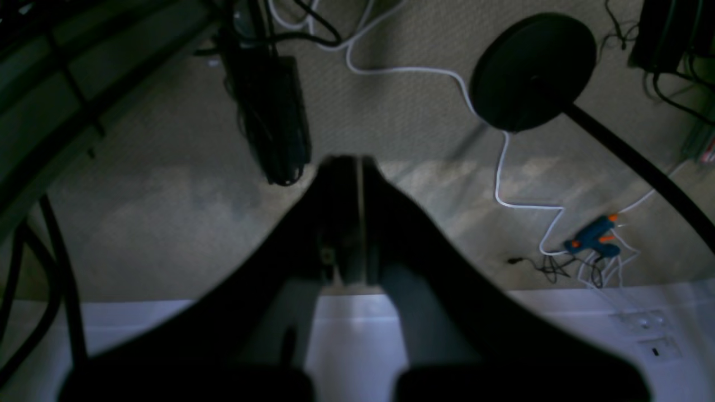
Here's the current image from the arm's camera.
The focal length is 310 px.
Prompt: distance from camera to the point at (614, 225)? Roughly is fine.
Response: About 99 centimetres.

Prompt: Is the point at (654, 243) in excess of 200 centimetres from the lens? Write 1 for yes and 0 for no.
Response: 0

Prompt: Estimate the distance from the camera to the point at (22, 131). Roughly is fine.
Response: About 14 centimetres.

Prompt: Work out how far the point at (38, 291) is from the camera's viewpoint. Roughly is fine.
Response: About 100 centimetres.

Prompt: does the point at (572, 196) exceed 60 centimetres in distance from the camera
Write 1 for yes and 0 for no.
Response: 1

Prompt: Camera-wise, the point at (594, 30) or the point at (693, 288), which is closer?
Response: The point at (594, 30).

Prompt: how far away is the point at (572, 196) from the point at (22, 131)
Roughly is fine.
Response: About 107 centimetres.

